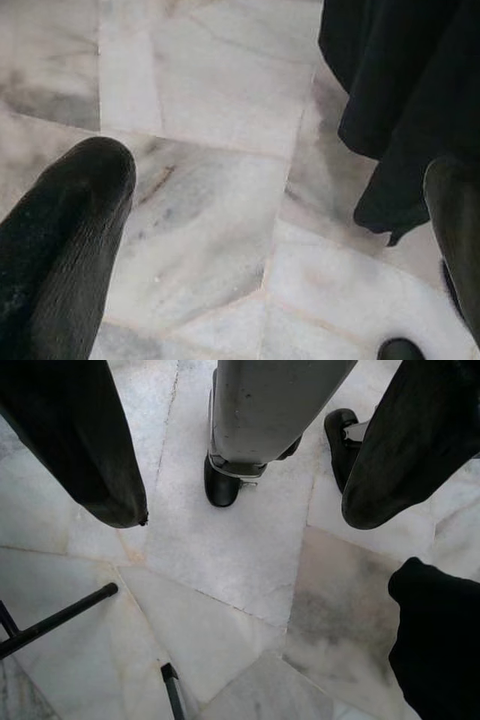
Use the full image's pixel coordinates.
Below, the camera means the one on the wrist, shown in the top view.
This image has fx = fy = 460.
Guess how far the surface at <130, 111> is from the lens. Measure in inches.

I'd estimate 30.8 in.

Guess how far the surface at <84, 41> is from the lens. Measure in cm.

Roughly 83.4 cm from the viewpoint.

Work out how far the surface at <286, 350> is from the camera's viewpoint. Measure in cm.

It's about 65.4 cm away.

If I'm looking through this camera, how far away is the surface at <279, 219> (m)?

It's roughly 0.698 m from the lens.

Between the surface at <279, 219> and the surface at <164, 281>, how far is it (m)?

Just about 0.197 m.

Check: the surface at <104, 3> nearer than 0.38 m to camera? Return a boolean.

false

